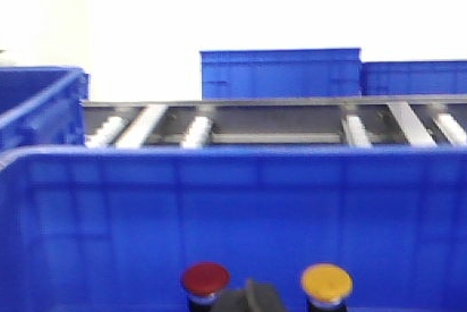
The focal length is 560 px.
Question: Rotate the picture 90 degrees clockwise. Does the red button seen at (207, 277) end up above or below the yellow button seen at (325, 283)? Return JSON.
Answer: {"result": "above"}

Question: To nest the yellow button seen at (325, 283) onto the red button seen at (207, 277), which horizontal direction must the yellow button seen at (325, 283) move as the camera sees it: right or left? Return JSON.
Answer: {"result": "left"}

